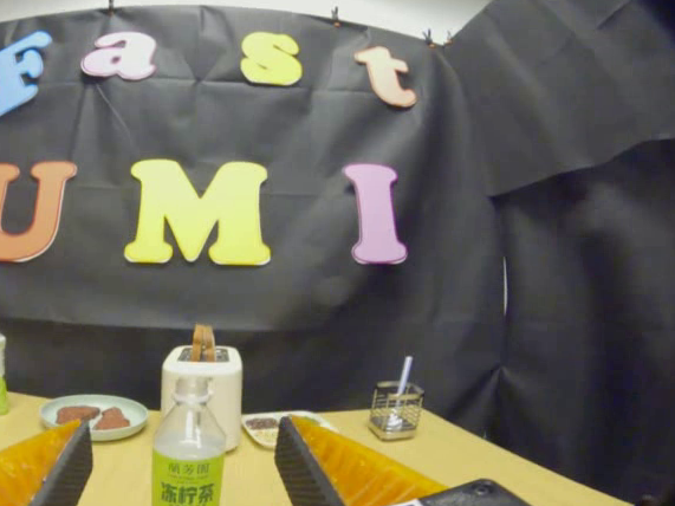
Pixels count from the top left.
1. What depth would a depth sensor at the camera report for the white toaster seen at (228,396)? Tell me briefly.
About 0.505m from the camera.
2. What is the depth value of the straw seen at (406,374)? Tell me briefly.
Depth: 0.678m.
3. How much depth separates the spot at pixel (114,227) from the spot at pixel (495,356)? Tell me briefly.
Just about 0.284m.
